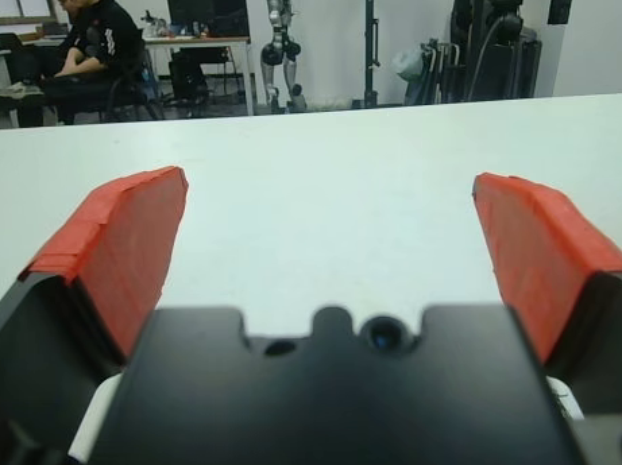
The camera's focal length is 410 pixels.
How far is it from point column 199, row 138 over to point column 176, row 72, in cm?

347.3

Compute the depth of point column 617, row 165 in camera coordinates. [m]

0.401

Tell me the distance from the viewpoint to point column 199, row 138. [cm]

55.9

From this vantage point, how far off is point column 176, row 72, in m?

3.610

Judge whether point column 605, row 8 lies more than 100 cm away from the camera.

Yes.

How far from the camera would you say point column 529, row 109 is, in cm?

65.6

